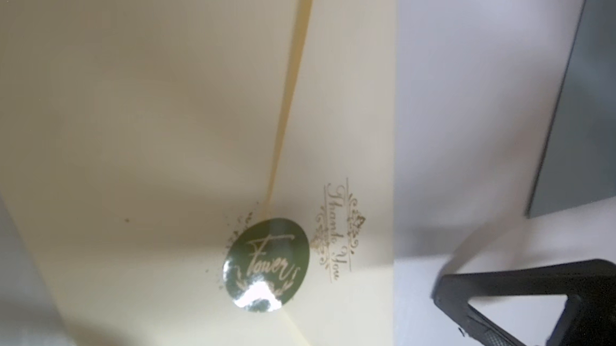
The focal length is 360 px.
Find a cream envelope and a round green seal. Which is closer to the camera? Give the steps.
Cream envelope: at (105, 10), depth ≈ 7.5 cm
Round green seal: at (266, 258), depth ≈ 11.6 cm
Comparison: 7.5 < 11.6
Closer: cream envelope
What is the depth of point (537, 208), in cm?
19.7
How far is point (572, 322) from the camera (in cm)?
17.0
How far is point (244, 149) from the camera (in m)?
0.100
